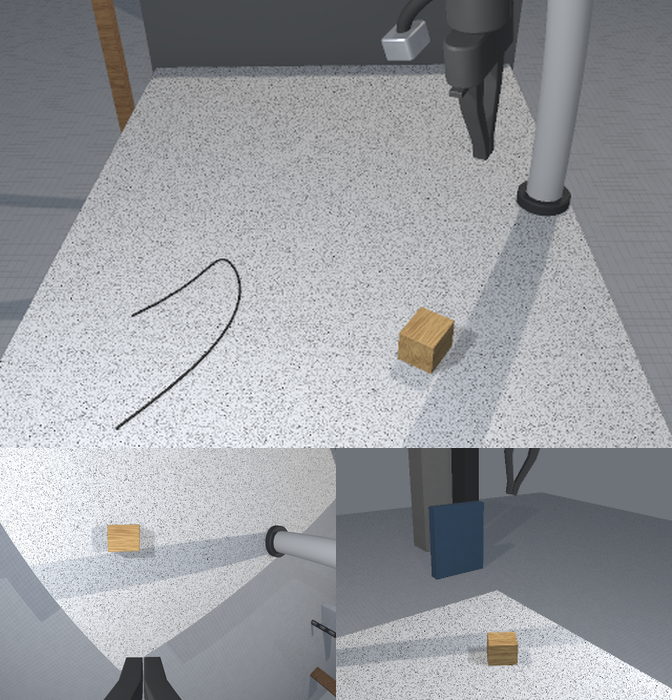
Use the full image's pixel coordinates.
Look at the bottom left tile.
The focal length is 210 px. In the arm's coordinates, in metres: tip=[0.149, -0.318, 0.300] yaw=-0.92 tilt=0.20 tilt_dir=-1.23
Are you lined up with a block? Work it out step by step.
Block: at (123, 538)
Where the gripper would land: (115, 561)
Offset right in the picture: about 0.015 m
Offset up in the picture: about 0.054 m
Picture right, in the arm's axes = (cos(yaw), sin(yaw)) = (cos(-0.92), sin(-0.92)) = (0.606, -0.796)
Picture up, in the arm's axes = (-sin(yaw), cos(yaw)) = (0.796, 0.606)
Move = offset right * picture right + offset up * picture up = 0.015 * (0.606, -0.796) + 0.054 * (0.796, 0.606) = (0.052, 0.021) m
New position = tip + move = (0.149, -0.318) + (0.052, 0.021) = (0.201, -0.297) m
Distance to move = sqrt(0.052^2 + 0.021^2) = 0.056 m
Lined up (within 0.02 m)? 0.056 >= 0.02, so no
